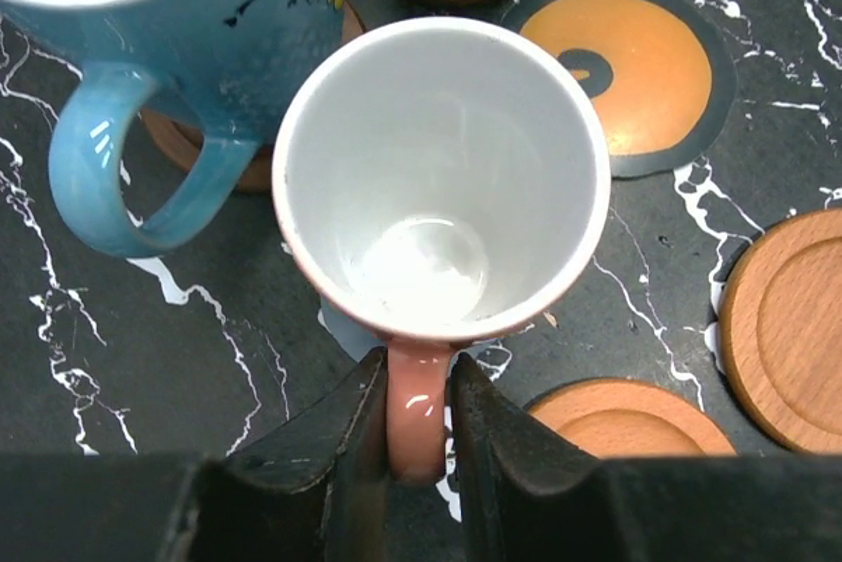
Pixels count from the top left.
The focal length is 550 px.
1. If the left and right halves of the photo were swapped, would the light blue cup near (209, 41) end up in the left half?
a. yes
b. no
b
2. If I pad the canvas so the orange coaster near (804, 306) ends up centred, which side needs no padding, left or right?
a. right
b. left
b
